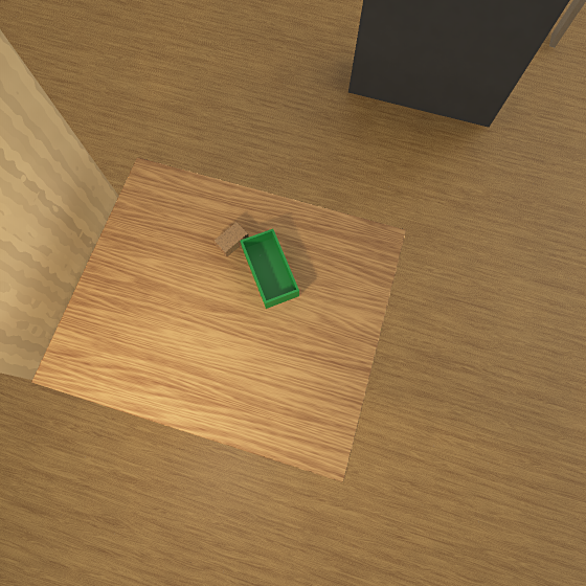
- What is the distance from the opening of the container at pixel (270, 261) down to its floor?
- 4.1 cm
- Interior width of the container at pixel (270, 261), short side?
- 7.6 cm
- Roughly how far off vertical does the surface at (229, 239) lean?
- 89°
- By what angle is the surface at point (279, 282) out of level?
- 0°
